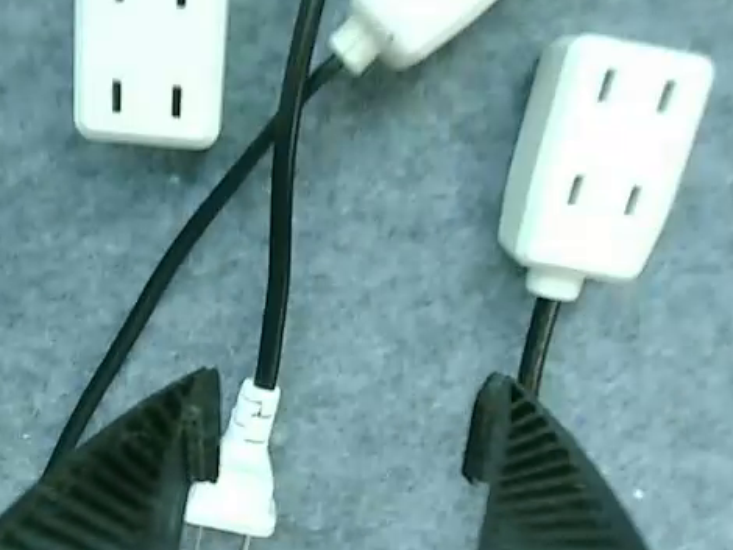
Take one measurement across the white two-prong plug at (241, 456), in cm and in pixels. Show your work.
Actual span ~ 3.6 cm
Endpoints: (227, 530), (256, 387)
Apparent span = sqrt((256 - 227)**2 + (530 - 387)**2) = 146 px
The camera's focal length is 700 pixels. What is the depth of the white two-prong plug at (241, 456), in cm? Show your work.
Depth = focal length * actual span / apparent span = 700 * 3.6 / 146 = 17.3 cm
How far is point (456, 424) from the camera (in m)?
0.18
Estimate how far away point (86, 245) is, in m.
0.17
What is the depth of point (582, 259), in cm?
14.8
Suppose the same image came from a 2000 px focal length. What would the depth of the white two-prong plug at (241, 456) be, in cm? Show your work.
Depth = focal length * actual span / apparent span = 2000 * 3.6 / 146 = 49.3 cm
